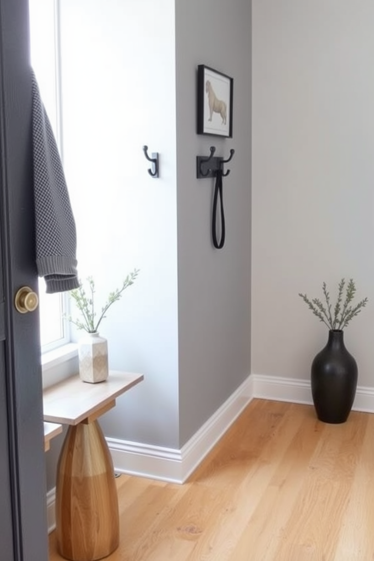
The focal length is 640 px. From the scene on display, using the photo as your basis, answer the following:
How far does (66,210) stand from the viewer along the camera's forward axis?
1.57 metres

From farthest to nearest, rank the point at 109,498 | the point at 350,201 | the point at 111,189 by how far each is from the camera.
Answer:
the point at 350,201 → the point at 111,189 → the point at 109,498

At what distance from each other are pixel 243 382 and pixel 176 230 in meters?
1.27

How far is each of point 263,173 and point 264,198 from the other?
134mm

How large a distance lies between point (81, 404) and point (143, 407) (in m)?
0.56

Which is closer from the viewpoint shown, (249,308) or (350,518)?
(350,518)

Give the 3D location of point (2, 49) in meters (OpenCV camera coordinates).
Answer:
(-0.39, -0.48, 1.34)

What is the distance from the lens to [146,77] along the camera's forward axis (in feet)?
7.98

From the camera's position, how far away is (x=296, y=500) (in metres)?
2.46

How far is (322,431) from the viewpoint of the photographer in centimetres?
310

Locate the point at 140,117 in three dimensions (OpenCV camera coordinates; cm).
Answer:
(-18, -63, 247)

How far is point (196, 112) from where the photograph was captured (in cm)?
261

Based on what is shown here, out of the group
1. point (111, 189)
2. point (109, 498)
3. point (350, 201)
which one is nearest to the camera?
point (109, 498)

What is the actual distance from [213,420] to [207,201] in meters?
1.01

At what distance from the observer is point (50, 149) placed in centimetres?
151

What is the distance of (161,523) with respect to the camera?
232cm

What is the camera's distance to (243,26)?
3184mm

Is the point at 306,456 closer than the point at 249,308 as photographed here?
Yes

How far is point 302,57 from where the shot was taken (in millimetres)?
3246

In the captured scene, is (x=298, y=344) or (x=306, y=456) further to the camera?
(x=298, y=344)

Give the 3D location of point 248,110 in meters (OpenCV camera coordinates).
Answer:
(0.32, -0.89, 3.33)

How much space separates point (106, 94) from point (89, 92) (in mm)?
72

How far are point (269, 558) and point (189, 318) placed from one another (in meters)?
0.96
